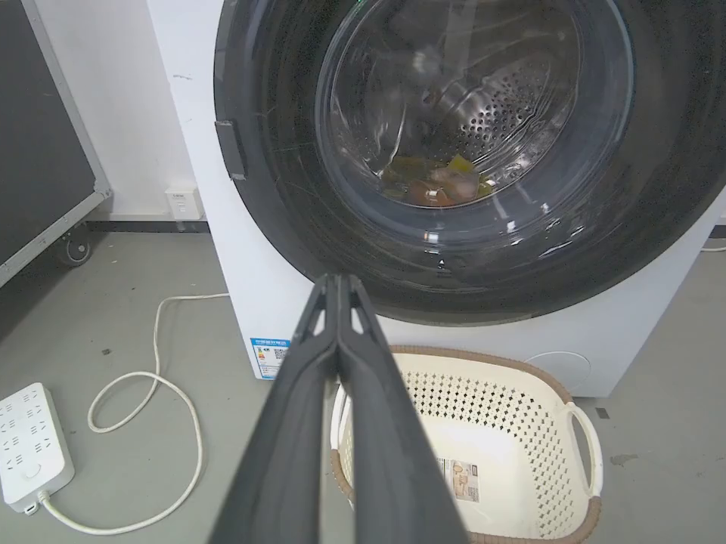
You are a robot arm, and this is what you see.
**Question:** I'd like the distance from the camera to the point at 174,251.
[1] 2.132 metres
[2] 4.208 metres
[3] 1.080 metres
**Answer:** [3] 1.080 metres

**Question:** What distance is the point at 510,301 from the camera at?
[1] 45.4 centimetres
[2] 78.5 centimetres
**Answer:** [1] 45.4 centimetres

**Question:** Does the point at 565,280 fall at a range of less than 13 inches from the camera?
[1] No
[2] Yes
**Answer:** [1] No

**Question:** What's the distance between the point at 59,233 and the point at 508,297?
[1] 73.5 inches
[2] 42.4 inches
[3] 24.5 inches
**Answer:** [2] 42.4 inches

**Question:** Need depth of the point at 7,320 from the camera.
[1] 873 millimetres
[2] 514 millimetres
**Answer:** [1] 873 millimetres

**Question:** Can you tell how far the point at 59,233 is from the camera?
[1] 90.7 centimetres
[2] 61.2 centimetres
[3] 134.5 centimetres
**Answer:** [1] 90.7 centimetres

